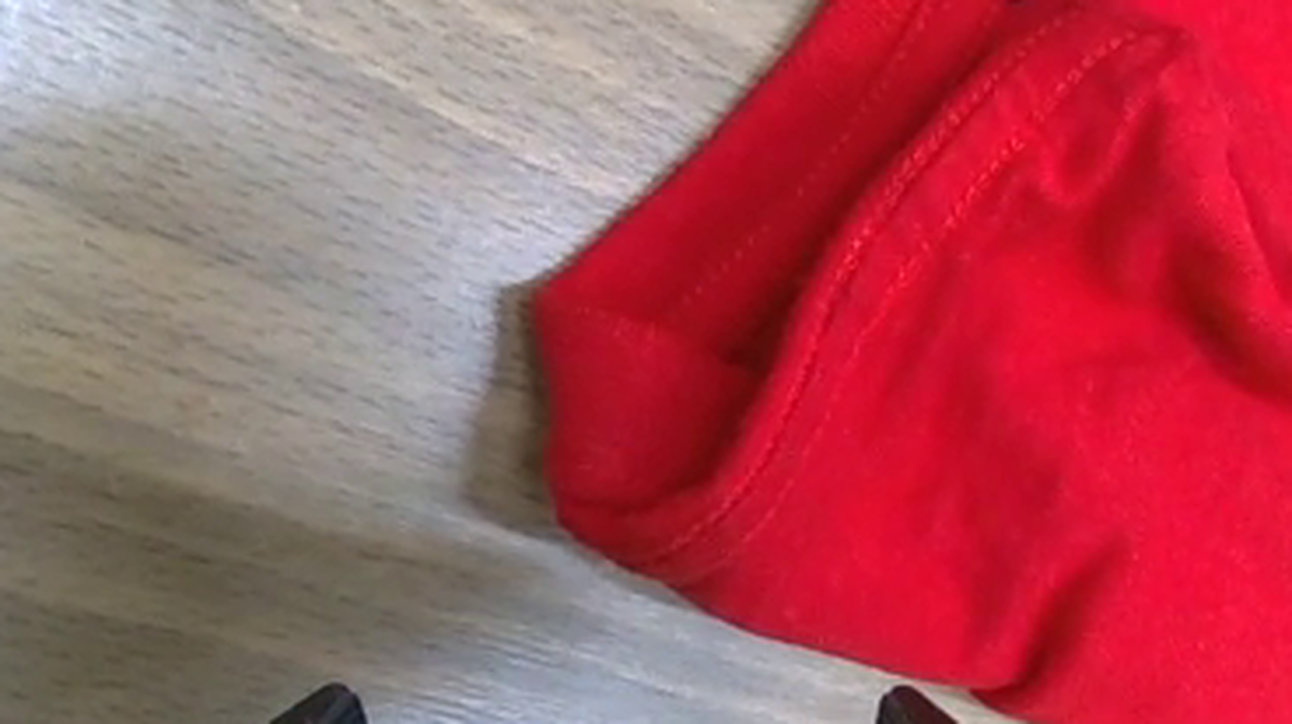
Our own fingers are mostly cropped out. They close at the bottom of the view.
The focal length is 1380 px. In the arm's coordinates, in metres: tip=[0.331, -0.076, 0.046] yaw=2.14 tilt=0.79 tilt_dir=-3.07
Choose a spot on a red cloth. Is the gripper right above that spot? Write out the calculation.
Red cloth: at (1227, 355)
Where the gripper would land: (513, 649)
Offset right in the image ≈ 0.104 m
Offset up in the image ≈ 0.035 m
Image right, in the arm's axes = (cos(yaw), sin(yaw)) = (cos(2.14), sin(2.14)) = (-0.539, 0.842)
Image up, in the arm's axes = (-sin(yaw), cos(yaw)) = (-0.842, -0.539)
Move = offset right · image right + offset up · image up = 0.104 · (-0.539, 0.842) + 0.035 · (-0.842, -0.539) = (-0.086, 0.069) m
Goal = tip + move = (0.331, -0.076) + (-0.086, 0.069) = (0.245, -0.007) m
Distance to move = √((-0.086)² + 0.069²) = 0.110 m
Lined up (within 0.02 m)? 0.110 ≥ 0.02, so no
